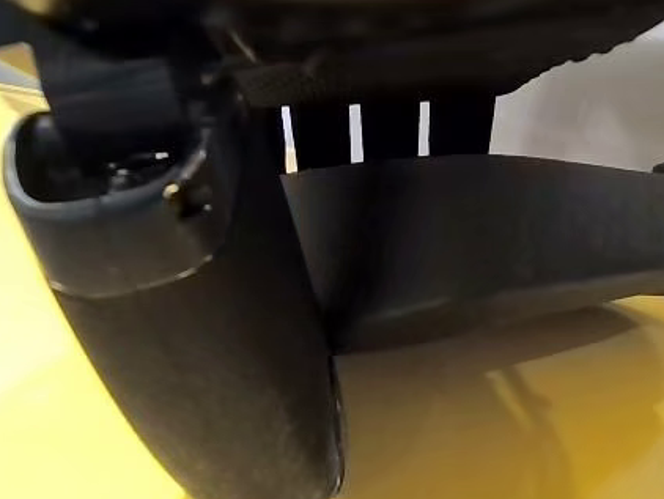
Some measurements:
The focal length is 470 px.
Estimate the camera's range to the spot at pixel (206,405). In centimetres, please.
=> 7.5
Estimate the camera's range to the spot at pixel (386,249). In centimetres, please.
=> 10.2
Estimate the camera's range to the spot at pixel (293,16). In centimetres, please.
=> 7.3
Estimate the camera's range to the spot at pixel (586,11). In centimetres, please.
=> 6.2
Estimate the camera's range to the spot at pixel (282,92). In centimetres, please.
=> 8.5
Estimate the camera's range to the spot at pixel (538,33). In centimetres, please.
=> 6.6
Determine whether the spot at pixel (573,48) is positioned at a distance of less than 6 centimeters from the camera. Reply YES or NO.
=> NO.
